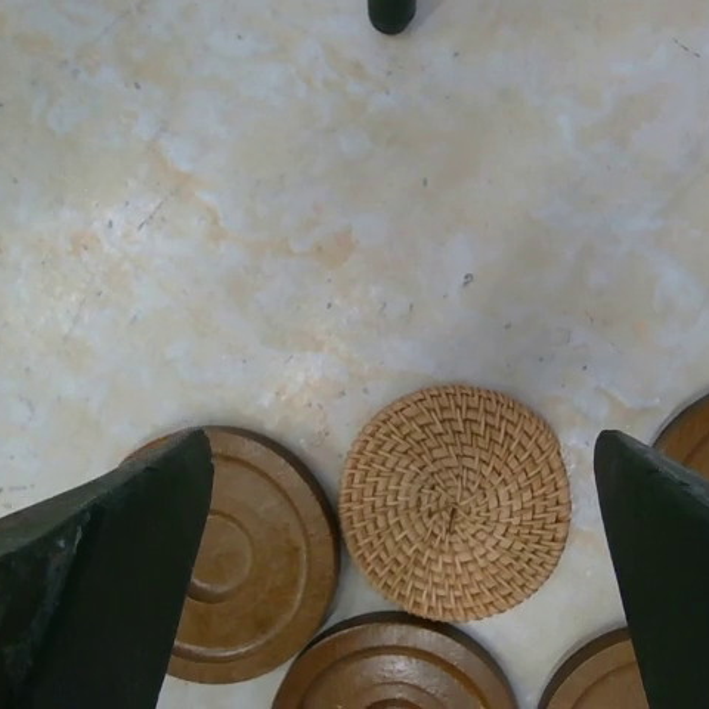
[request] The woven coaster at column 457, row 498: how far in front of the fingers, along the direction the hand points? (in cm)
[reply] 4.6
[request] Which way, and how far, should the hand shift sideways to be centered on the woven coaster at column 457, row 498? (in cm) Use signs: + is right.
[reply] +1.9
